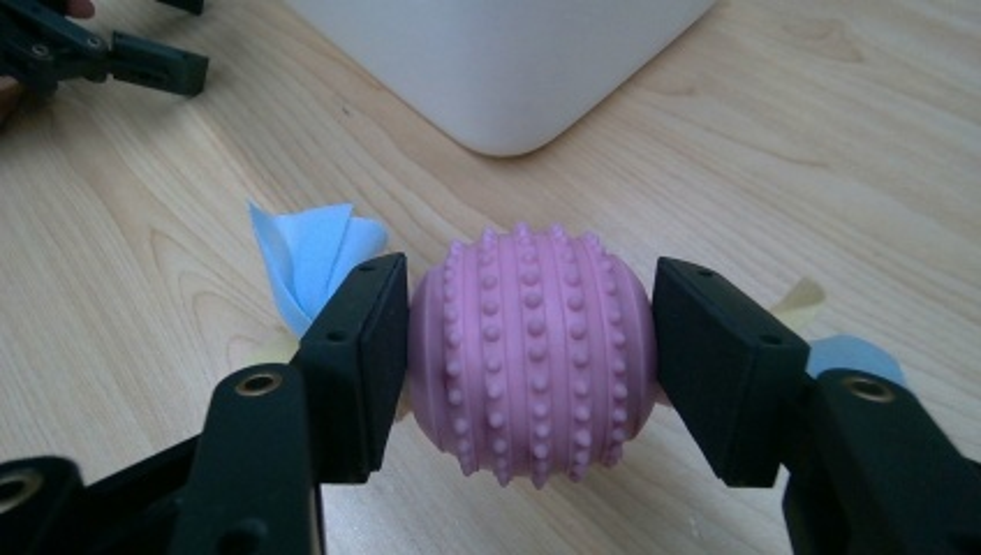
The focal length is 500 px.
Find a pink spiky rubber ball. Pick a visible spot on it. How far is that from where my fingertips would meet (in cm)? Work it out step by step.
Where the fingertips would meet: pixel (529, 306), depth ≈ 11.2 cm
Pink spiky rubber ball: pixel (533, 357), depth ≈ 8.9 cm
Forward = object depth − fingertip depth = 8.9 − 11.2 = -2.3 cm
Right of the fingertips ≈ -0.1 cm
Down from the fingertips ≈ 0.8 cm
Straight-line distance = √(forward² + right² + down²) = √((-2.3)² + (-0.1)² + 0.8²) = 2.4 cm
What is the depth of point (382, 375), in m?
0.081
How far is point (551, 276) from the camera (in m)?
0.097
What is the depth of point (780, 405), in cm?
7.2
